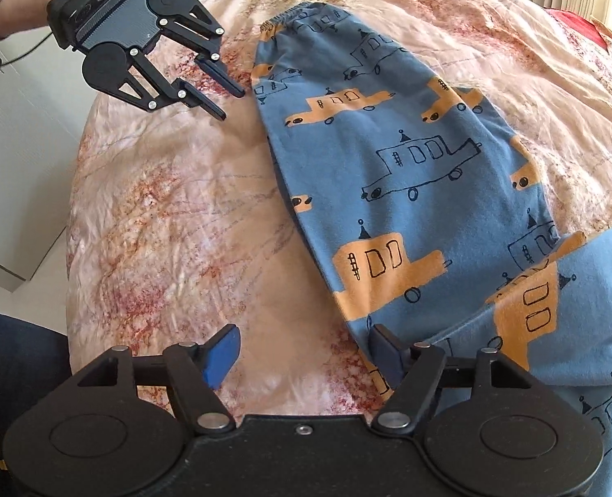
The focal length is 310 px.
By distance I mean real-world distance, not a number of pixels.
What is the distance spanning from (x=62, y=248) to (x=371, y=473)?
1.821 m

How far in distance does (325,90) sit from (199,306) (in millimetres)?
231

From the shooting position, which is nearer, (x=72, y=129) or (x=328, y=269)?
(x=328, y=269)

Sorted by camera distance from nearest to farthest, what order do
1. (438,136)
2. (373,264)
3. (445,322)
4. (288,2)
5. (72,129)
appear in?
(445,322) < (373,264) < (438,136) < (288,2) < (72,129)

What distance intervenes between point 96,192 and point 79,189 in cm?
5.5

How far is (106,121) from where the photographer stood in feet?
1.235

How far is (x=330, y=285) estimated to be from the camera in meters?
0.184

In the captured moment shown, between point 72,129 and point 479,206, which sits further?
point 72,129

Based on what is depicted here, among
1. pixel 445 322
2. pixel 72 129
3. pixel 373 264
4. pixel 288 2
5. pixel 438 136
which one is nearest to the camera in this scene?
pixel 445 322

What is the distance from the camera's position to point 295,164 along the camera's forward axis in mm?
236

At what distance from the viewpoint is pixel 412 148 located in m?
0.216

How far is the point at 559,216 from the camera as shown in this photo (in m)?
0.175

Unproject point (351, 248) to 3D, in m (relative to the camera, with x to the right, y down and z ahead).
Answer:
(0.029, 0.000, 0.195)

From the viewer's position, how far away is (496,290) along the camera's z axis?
0.539 feet

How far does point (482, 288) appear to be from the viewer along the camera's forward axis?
6.69 inches

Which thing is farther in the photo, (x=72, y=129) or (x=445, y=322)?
(x=72, y=129)

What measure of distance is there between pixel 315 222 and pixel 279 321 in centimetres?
7.0

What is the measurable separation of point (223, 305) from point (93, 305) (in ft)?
0.500

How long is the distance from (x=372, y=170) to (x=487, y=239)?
0.313 ft

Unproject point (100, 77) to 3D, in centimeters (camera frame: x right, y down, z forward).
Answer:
(-16.6, -14.0, 17.8)

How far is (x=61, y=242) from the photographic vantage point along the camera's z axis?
1301 mm

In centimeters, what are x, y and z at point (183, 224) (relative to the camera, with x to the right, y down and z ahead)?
(-10.5, -2.1, 24.8)

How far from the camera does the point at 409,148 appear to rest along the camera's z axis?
21.7 cm
